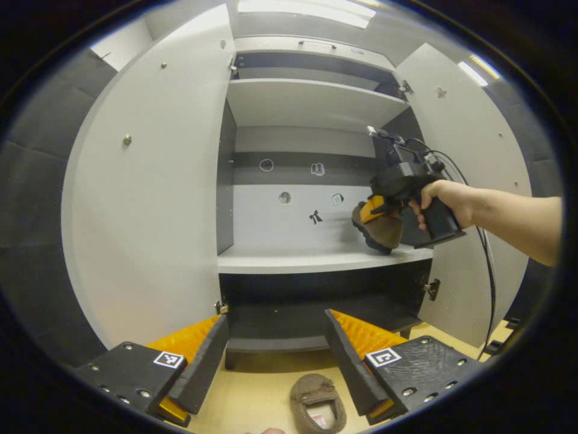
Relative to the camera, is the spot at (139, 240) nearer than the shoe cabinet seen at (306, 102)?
Yes.
